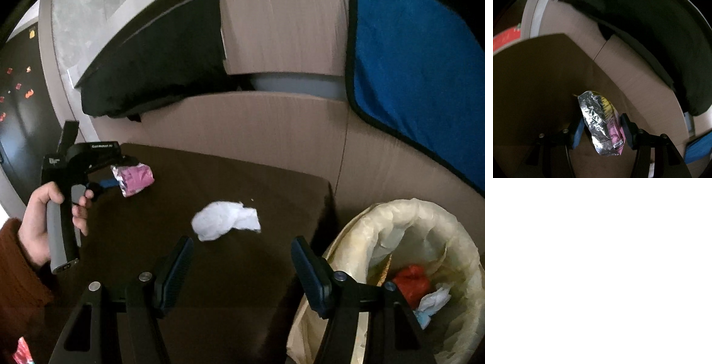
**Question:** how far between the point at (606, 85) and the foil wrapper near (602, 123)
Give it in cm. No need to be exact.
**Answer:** approximately 11 cm

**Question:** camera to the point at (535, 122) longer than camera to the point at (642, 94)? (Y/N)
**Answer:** N

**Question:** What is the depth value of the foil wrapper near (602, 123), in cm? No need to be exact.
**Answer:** approximately 10 cm

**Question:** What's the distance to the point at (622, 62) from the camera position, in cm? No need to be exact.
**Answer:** approximately 17 cm

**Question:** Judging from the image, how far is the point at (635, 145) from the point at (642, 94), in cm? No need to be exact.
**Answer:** approximately 14 cm

